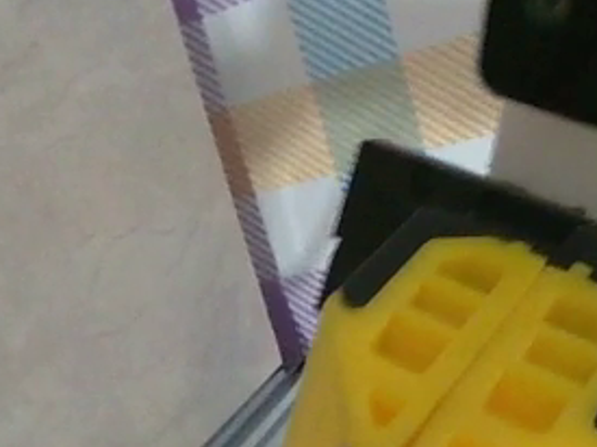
(1) depth of point column 257, row 382
I need it in m.
Solution: 0.742 meters
(2) Point column 585, row 133 is how far from point column 407, row 116, in m?
Solution: 0.616 meters
(3) Depth of point column 430, row 250 from the viewer, in m?
Solution: 0.150 meters
